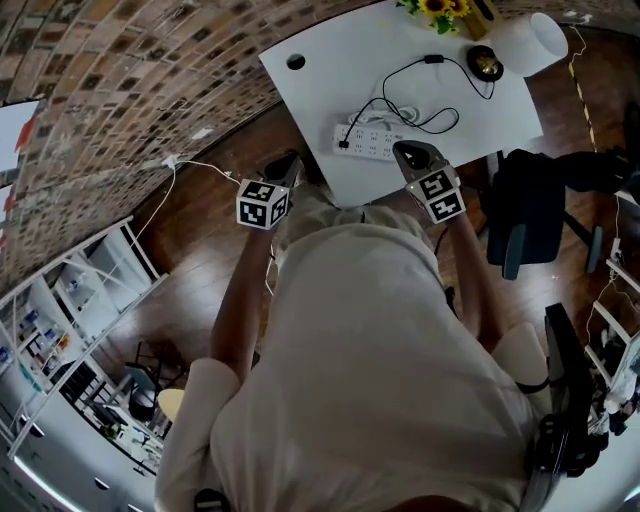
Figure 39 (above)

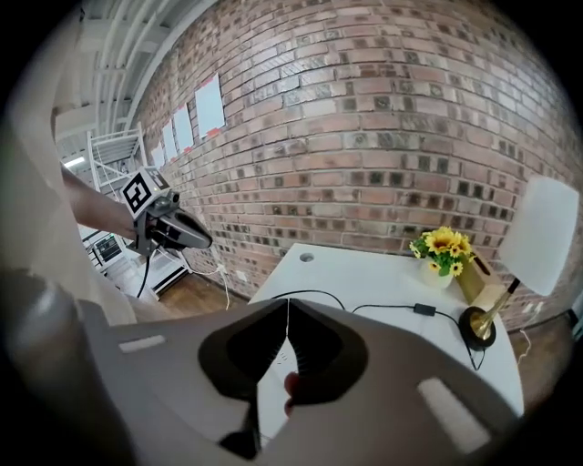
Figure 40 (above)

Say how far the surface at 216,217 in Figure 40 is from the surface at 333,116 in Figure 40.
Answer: 84.9 cm
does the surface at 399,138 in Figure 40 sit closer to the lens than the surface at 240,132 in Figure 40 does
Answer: yes
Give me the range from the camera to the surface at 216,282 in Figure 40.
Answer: 138.5 cm
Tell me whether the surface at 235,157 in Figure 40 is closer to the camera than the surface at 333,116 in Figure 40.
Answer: no
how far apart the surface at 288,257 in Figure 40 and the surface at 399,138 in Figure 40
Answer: 58.1 cm
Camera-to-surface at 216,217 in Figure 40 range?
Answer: 84.4 cm
